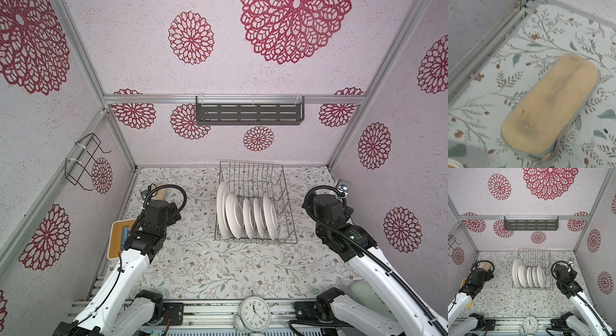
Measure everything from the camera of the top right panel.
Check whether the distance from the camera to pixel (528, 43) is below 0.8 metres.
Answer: yes
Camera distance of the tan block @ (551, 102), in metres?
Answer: 0.327 metres
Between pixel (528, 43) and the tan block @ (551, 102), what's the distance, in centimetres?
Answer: 17.6 centimetres
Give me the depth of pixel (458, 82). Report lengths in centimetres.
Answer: 43.8 centimetres
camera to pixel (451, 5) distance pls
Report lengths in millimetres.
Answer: 465 millimetres
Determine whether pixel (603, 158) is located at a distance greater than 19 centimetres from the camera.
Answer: yes
